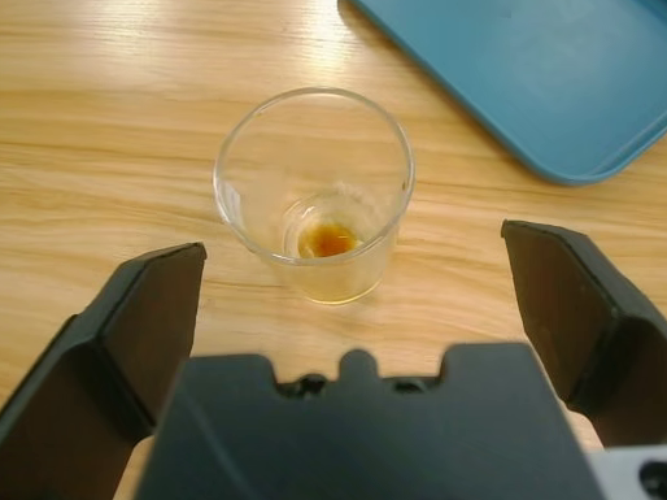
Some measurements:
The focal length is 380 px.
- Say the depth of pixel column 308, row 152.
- 0.202 m.
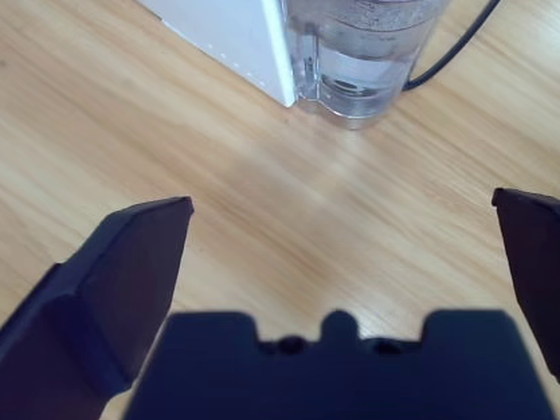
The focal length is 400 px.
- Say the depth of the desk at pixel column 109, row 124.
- 0.338 m.
